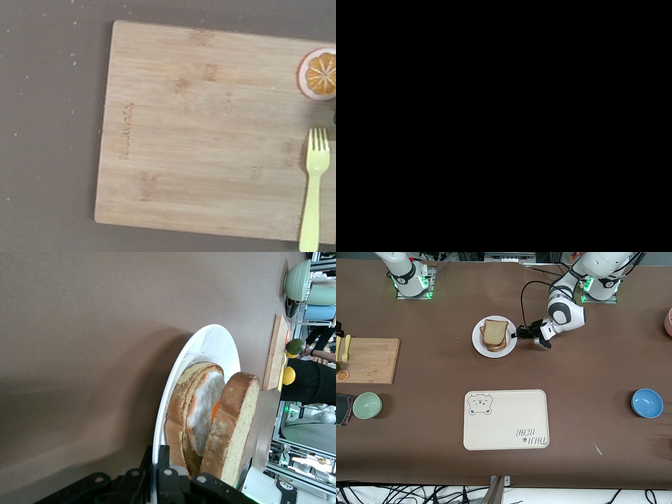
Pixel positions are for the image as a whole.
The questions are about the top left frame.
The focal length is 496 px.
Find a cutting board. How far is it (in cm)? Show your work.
Position in the image: (215, 134)
Edge pixels: (243, 236), (263, 35)
Span in pixels = √((263 − 243)² + (236 − 35)²) = 202 px
Actual span ≈ 23.9 cm
Distance = focal length × actual span ÷ span in pixels = 496 × 23.9 ÷ 202 = 58.7 cm
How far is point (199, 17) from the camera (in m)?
0.539
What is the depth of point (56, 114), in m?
0.567
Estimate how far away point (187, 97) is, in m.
0.545
